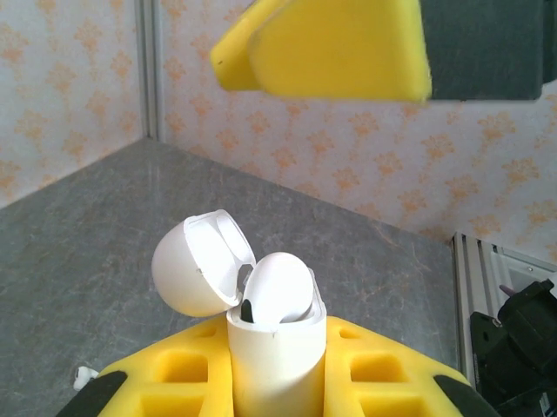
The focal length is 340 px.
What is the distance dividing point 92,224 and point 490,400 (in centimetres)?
59.5

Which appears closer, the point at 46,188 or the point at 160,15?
the point at 46,188

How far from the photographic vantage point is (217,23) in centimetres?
65.7

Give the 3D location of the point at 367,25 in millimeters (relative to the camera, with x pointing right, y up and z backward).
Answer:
(19, 37, -68)

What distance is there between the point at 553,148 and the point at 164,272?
2.261ft

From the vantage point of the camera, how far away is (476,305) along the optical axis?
530mm

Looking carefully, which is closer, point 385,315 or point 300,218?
point 385,315

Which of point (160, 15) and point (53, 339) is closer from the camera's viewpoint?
point (53, 339)

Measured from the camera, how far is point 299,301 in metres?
0.071

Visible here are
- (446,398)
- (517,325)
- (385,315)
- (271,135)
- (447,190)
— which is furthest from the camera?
(271,135)

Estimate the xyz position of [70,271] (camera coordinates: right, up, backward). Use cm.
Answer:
(-27.7, -8.4, -46.0)

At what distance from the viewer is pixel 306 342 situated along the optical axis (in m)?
0.065

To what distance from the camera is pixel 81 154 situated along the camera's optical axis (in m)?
0.680

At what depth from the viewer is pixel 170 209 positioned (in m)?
0.599

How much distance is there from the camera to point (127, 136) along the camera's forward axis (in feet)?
2.575

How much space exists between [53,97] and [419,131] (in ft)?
2.117

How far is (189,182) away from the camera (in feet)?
2.212

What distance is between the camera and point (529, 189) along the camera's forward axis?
59.6 centimetres

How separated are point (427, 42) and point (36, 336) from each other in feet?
1.533

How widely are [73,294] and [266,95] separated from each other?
0.490 meters

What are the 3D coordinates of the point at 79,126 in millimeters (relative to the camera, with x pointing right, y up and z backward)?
(-374, 160, -653)

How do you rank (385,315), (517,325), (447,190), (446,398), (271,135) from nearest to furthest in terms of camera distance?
1. (446,398)
2. (517,325)
3. (385,315)
4. (447,190)
5. (271,135)

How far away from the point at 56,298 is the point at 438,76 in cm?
48.8
